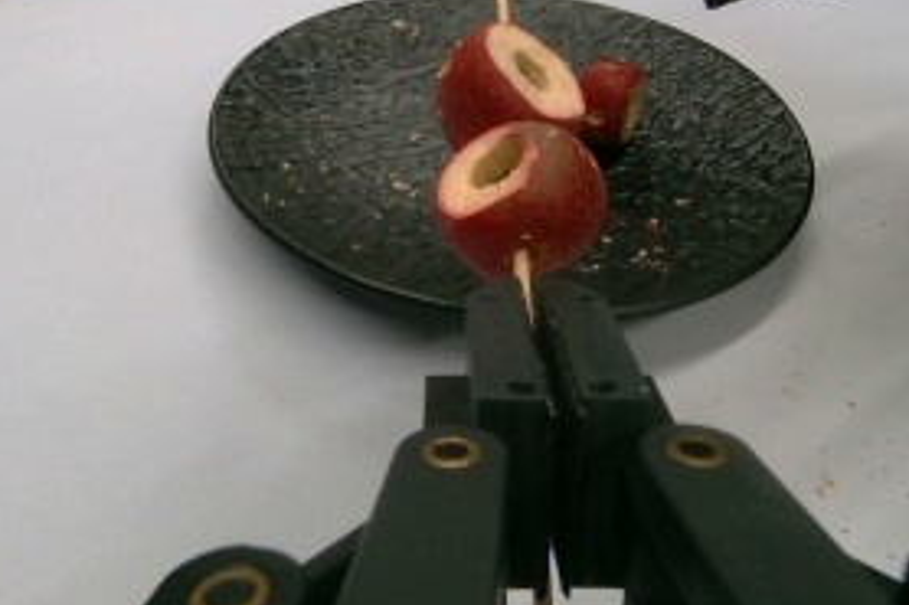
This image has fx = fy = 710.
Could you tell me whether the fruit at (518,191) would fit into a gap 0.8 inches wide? no
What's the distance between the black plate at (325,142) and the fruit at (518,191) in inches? 5.1 inches
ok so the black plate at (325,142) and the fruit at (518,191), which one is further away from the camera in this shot the black plate
